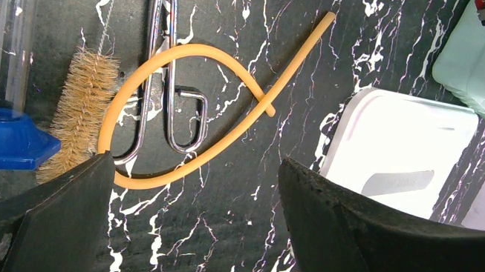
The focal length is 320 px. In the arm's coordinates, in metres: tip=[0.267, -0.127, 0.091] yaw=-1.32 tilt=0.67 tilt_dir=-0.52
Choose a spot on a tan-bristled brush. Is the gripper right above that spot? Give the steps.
Tan-bristled brush: pixel (89, 90)
Spot straight below the gripper: (140, 110)
Gap right in the picture ≈ -0.032 m
Gap up in the picture ≈ 0.022 m
Picture right, in the arm's axes = (cos(yaw), sin(yaw)) = (cos(-1.32), sin(-1.32)) = (0.248, -0.969)
Picture up, in the arm's axes = (-sin(yaw), cos(yaw)) = (0.969, 0.248)
Move = gap right * picture right + gap up * picture up = -0.032 * (0.248, -0.969) + 0.022 * (0.969, 0.248) = (0.013, 0.036) m
Goal = tip + move = (0.267, -0.127) + (0.013, 0.036) = (0.280, -0.091) m
Distance to move = sqrt(0.013^2 + 0.036^2) = 0.038 m
Lined up (within 0.02 m)? 0.038 >= 0.02, so no
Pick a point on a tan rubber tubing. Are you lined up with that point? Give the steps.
Tan rubber tubing: pixel (183, 51)
Spot straight below the gripper: (140, 110)
Gap right in the picture ≈ 0.026 m
Gap up in the picture ≈ 0.037 m
Picture right, in the arm's axes = (cos(yaw), sin(yaw)) = (cos(-1.32), sin(-1.32)) = (0.248, -0.969)
Picture up, in the arm's axes = (-sin(yaw), cos(yaw)) = (0.969, 0.248)
Move = gap right * picture right + gap up * picture up = 0.026 * (0.248, -0.969) + 0.037 * (0.969, 0.248) = (0.042, -0.016) m
Goal = tip + move = (0.267, -0.127) + (0.042, -0.016) = (0.309, -0.143) m
Distance to move = sqrt(0.042^2 + (-0.016)^2) = 0.045 m
Lined up (within 0.02 m)? 0.045 >= 0.02, so no
